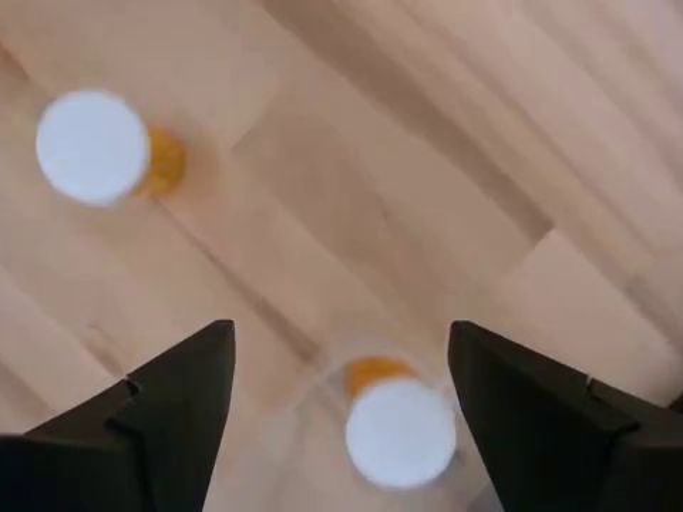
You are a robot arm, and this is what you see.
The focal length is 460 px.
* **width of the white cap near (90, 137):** 0.047 m.
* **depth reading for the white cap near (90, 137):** 0.184 m.
